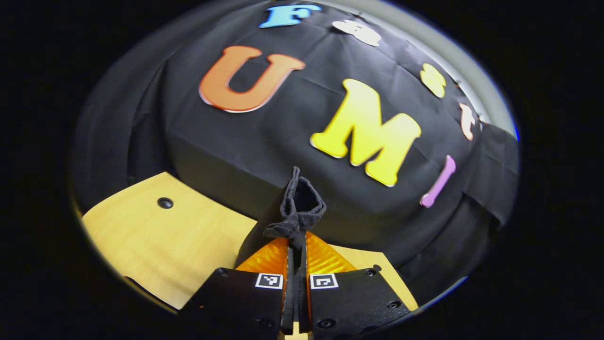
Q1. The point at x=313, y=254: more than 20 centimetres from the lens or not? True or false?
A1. false

